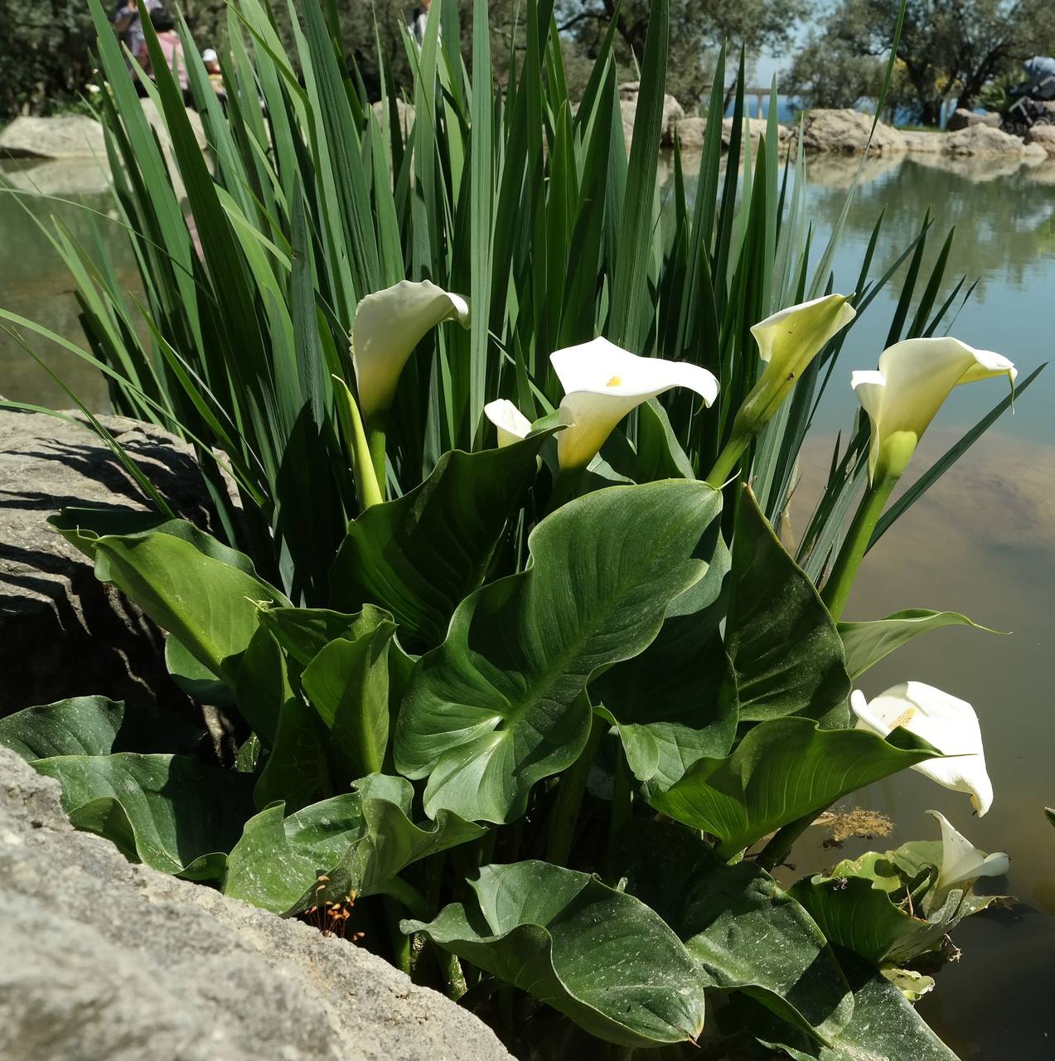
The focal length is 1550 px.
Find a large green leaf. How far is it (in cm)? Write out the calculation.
Location: (547, 645)
Edges: (426, 811), (684, 483)
Span in pixels = √((684 - 426)² + (811 - 483)²) = 417 px
True span ≈ 29.6 cm
Distance = focal length × true span / span in pixels = 1550 × 29.6 / 417 = 110.0 cm
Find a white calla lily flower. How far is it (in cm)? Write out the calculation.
Location: (613, 391)
Edges: (560, 413), (704, 368)
Span in pixels = √((704 - 560)² + (413 - 368)²) = 151 px
True span ≈ 10.8 cm
Distance = focal length × true span / span in pixels = 1550 × 10.8 / 151 = 110.9 cm
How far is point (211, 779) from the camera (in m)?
1.158
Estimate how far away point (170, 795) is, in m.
1.135
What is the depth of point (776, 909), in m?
1.131
